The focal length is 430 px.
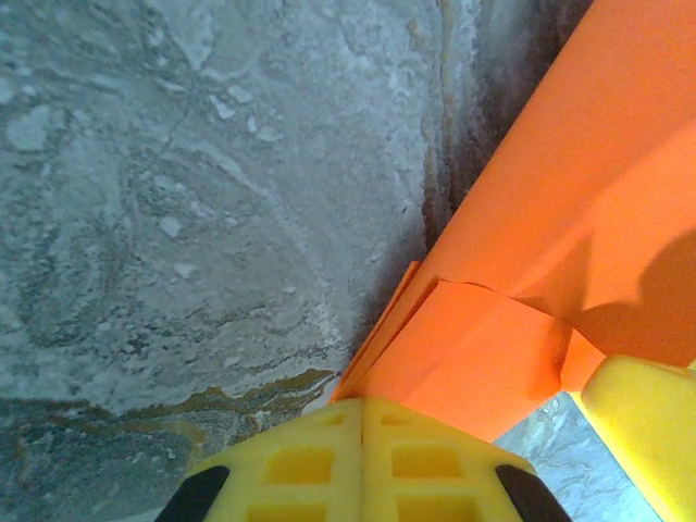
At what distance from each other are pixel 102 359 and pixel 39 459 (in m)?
0.02

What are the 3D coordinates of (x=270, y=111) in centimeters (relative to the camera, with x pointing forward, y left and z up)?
(5.8, 1.1, 2.1)

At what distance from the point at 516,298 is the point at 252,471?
0.06 m

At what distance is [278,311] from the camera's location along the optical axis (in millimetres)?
72

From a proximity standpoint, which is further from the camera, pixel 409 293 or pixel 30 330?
pixel 409 293

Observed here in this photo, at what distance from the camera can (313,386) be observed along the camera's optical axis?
0.275ft

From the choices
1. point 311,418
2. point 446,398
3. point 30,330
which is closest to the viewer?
point 30,330

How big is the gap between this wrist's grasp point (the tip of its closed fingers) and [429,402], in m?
0.02

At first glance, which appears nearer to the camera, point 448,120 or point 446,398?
point 448,120

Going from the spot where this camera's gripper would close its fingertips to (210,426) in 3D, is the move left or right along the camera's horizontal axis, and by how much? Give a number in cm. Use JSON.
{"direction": "left", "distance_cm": 2.7}

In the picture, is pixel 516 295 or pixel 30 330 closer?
pixel 30 330

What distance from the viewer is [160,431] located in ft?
0.23

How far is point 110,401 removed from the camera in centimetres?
6.4

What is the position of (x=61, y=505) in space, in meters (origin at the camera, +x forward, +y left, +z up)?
(0.067, 0.046, -0.038)

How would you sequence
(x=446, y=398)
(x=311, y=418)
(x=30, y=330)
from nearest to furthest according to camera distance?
(x=30, y=330), (x=311, y=418), (x=446, y=398)

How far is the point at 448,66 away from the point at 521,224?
3.2 centimetres

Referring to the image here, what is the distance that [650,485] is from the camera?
86 mm

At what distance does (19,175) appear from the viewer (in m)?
0.05

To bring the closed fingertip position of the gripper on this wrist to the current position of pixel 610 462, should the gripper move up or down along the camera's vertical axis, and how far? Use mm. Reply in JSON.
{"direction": "down", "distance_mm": 64}

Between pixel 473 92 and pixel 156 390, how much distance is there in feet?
0.24

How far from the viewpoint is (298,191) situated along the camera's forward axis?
65mm

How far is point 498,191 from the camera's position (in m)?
0.08

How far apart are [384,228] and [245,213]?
2.6cm

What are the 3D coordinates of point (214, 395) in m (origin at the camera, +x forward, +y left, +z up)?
(0.073, 0.024, -0.023)

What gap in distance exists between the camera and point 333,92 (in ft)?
0.20

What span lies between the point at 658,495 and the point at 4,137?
4.77 inches

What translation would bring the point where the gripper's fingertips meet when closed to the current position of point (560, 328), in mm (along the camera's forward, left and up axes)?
(11, -49, 19)
